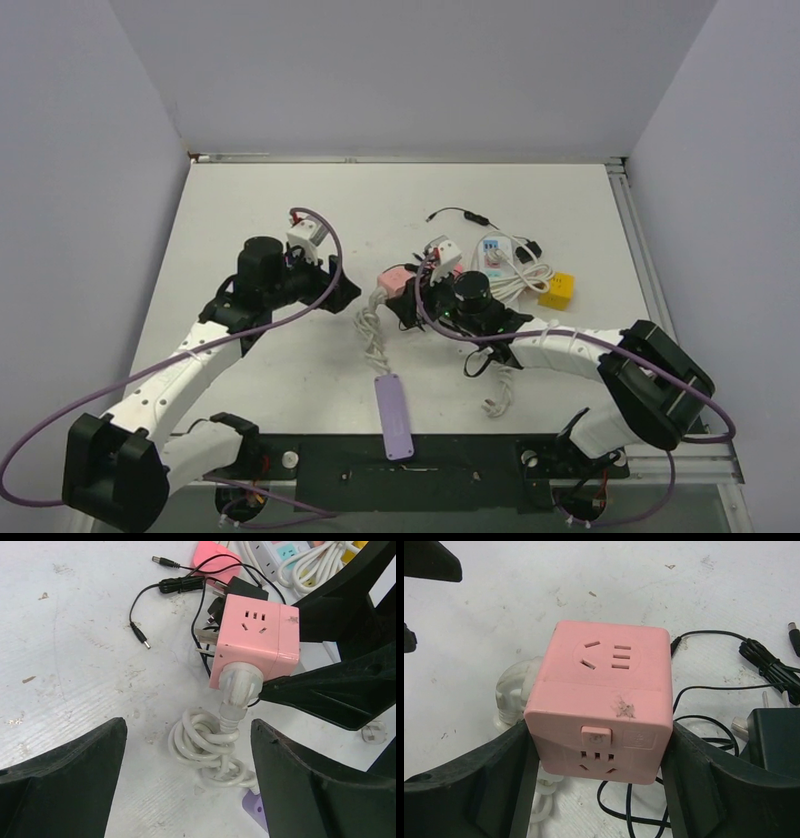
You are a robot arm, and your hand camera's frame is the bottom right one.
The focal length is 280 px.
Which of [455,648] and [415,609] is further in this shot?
[415,609]

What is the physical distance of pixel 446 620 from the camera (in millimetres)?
400

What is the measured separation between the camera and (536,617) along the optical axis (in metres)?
0.347

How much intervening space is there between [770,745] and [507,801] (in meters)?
0.150

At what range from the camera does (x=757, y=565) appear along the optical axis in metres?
0.277

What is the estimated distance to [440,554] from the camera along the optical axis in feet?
0.564

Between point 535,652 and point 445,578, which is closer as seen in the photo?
point 445,578

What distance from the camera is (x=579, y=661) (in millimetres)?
125

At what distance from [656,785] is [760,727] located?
99 mm

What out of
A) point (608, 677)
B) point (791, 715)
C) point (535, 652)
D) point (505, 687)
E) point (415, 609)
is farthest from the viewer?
point (415, 609)

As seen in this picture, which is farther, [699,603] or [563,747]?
[699,603]

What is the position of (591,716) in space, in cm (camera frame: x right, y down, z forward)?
(-0.4, 1.0, 10.6)

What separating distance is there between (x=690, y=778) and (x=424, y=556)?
0.193 m

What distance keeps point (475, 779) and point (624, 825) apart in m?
0.187

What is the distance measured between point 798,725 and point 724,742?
6.7 cm

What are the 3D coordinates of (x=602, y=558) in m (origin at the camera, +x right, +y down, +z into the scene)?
(0.000, -0.161, 0.347)

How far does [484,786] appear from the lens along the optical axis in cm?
7.8

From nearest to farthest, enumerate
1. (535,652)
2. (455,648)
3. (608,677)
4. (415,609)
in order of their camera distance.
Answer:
(608,677), (535,652), (455,648), (415,609)

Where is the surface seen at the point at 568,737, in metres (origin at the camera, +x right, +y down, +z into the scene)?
(-0.014, 0.020, 0.118)

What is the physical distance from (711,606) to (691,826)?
23.5 cm

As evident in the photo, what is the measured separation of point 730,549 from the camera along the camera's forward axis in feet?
0.960

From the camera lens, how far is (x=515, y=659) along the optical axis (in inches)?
13.12

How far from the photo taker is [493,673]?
336 millimetres
